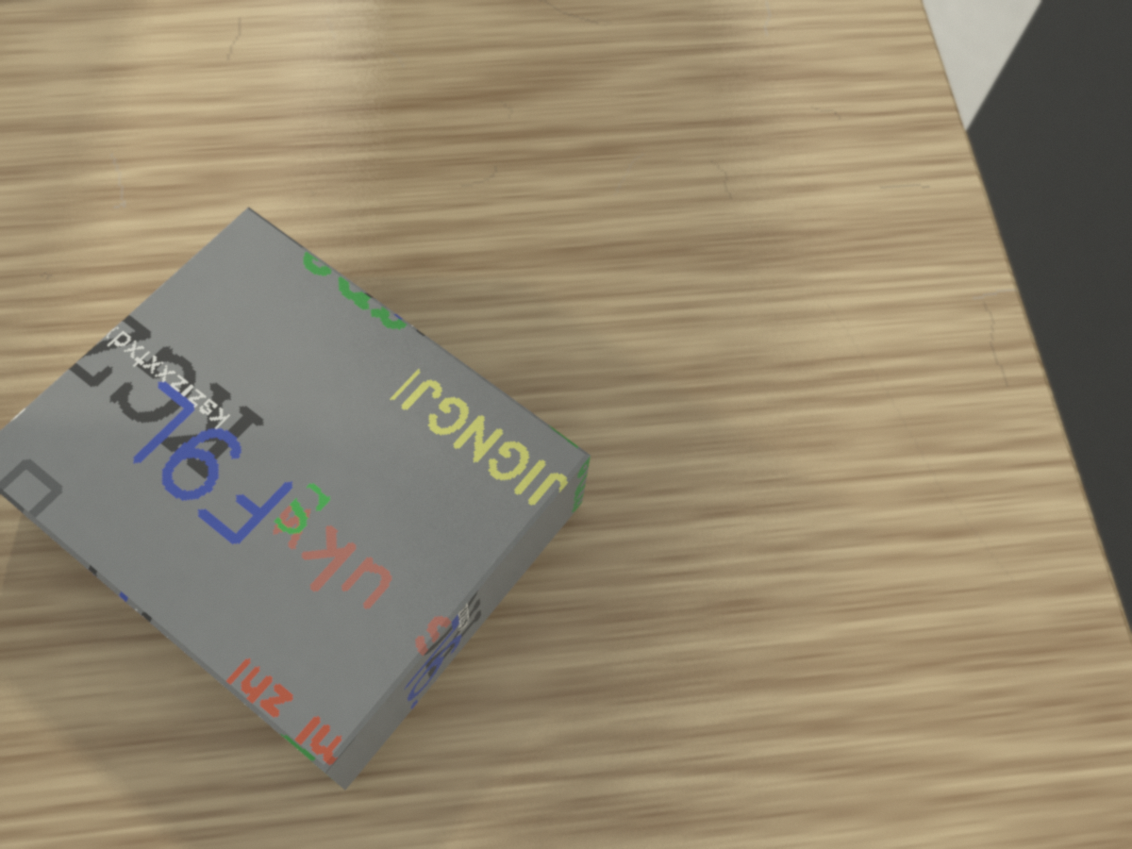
What's the camera depth reading for point (118, 212), in m? -> 0.258 meters
Where along the depth axis is the box at (292, 488), counting from the camera, in m? -> 0.203 meters
Compute the depth of point (257, 645) in camera coordinates. Answer in m. -> 0.191 meters
